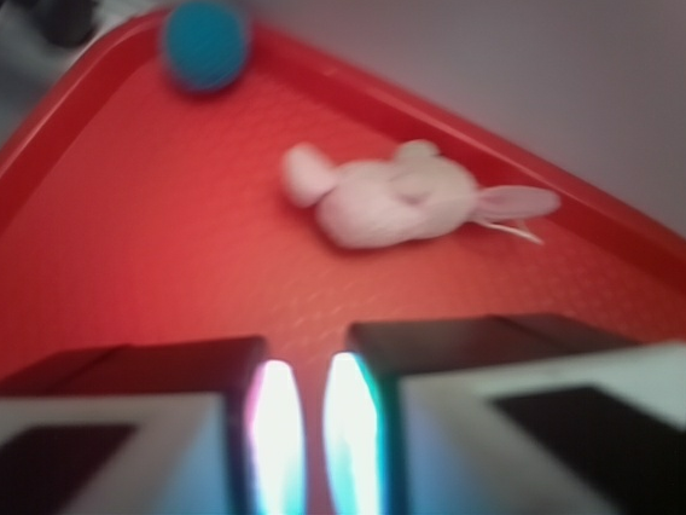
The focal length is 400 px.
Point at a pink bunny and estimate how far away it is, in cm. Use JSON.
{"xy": [417, 195], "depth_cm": 16.2}
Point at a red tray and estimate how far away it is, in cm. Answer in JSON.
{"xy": [131, 219], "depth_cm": 17.8}
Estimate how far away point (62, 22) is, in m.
0.194
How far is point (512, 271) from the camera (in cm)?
18.6
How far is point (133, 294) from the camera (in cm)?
16.9
